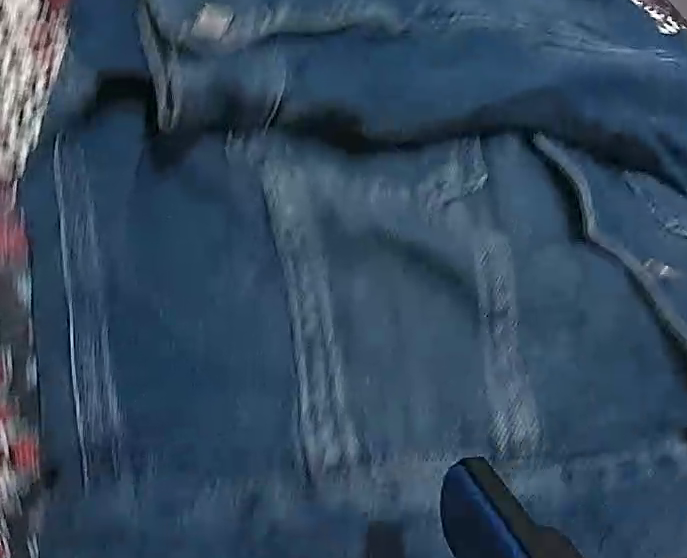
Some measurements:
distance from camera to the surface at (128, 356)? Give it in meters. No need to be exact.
It's roughly 0.17 m from the lens.

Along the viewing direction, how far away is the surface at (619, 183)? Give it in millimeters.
About 299 mm from the camera.

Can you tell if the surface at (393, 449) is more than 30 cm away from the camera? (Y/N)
N.

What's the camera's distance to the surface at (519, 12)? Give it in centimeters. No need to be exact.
Maybe 33 cm.

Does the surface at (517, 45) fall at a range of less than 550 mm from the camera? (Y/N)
Y.

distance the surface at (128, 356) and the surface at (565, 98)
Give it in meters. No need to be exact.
About 0.25 m, straight-line.

